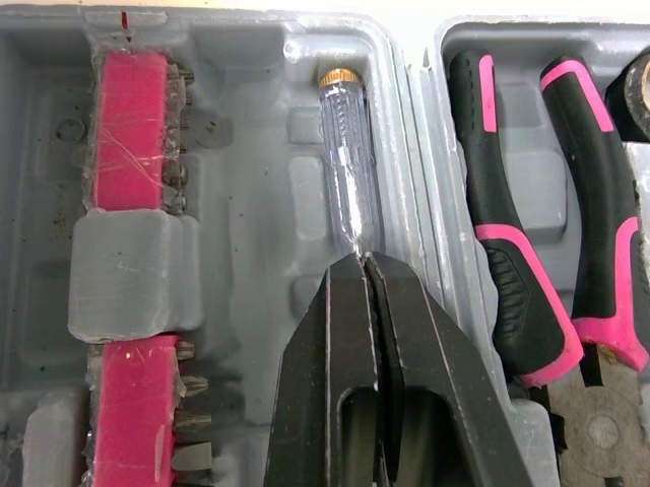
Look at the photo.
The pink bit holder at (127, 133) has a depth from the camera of 4.0 in.
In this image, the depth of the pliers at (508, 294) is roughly 4.1 in.
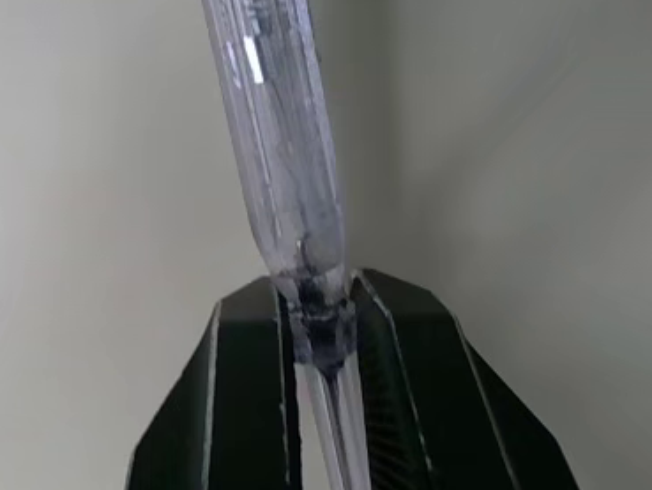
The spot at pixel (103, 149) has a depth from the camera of 3.9 in.
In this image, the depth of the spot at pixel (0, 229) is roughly 4.0 in.
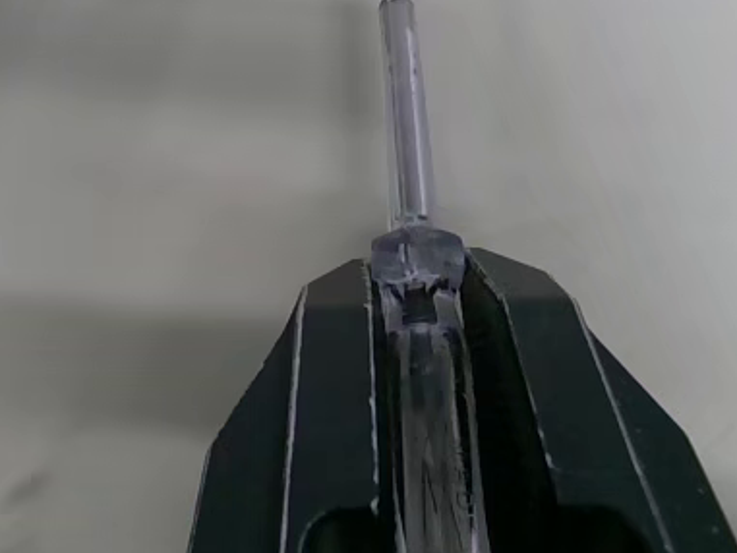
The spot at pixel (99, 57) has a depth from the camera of 4.7 in.
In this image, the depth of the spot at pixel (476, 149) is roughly 4.6 in.
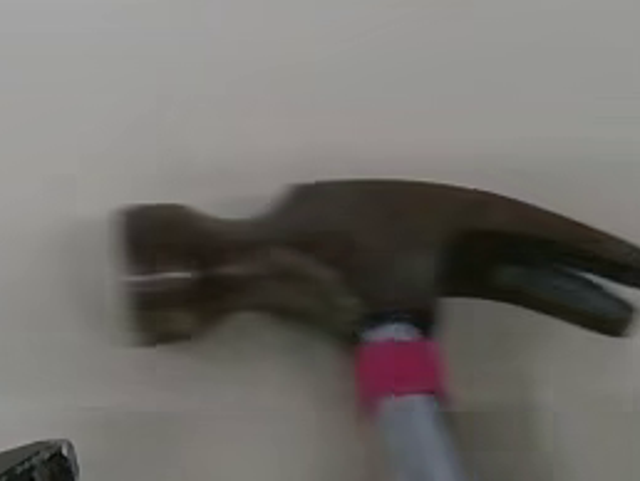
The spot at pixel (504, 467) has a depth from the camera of 4.8 in.
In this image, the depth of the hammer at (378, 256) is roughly 5.2 in.
